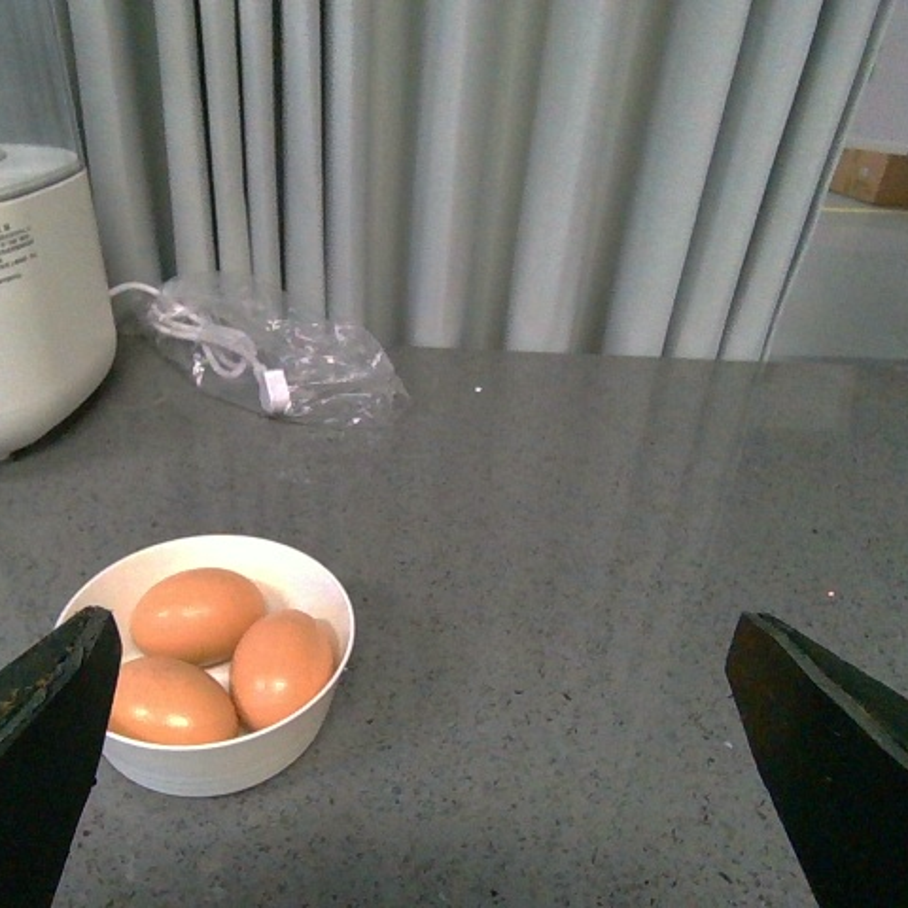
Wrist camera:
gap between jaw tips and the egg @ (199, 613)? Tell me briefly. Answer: roughly 23 cm
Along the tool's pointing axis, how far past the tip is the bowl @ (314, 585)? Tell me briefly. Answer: It's 19 cm.
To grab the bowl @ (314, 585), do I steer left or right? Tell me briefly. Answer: Pretty sure it's left.
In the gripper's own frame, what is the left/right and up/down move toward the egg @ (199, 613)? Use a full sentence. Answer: Move the gripper 7 cm to the left and 14 cm down.
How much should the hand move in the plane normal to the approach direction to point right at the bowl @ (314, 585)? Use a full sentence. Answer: The gripper should go 2 cm to the left and 14 cm down.
